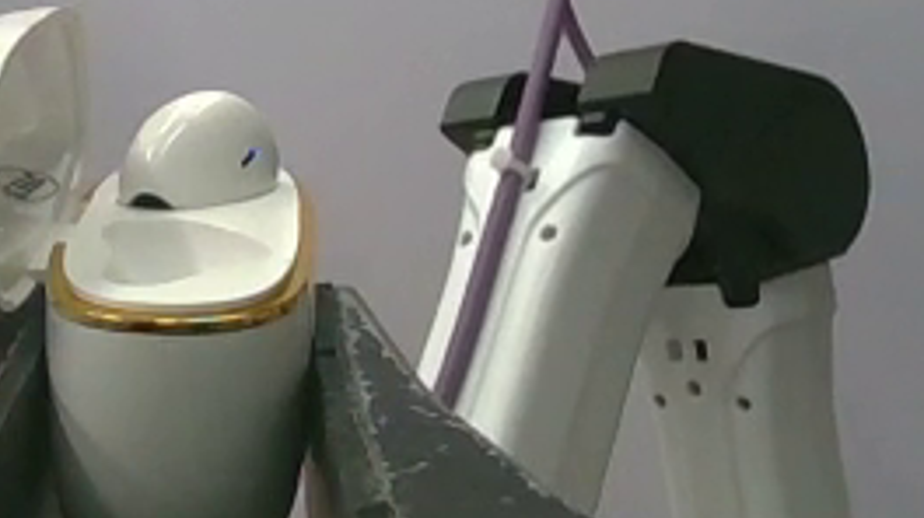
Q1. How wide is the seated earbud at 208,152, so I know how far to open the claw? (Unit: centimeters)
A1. Approx. 1.4 centimeters.

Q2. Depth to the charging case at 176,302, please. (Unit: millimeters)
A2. Approx. 111 millimeters.

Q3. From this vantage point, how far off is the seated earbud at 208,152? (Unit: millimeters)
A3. Approx. 129 millimeters.

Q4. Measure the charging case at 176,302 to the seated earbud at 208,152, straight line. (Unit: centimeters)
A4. Approx. 2.2 centimeters.

